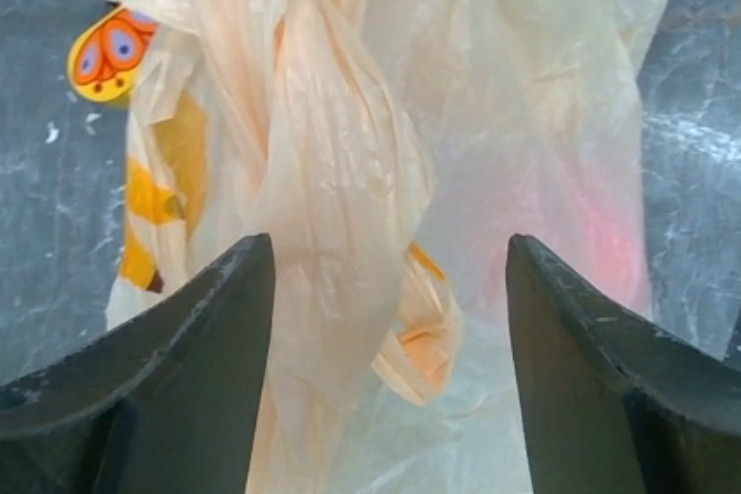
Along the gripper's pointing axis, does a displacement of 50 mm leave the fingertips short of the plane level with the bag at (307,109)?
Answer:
no
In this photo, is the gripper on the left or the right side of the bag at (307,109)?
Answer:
right
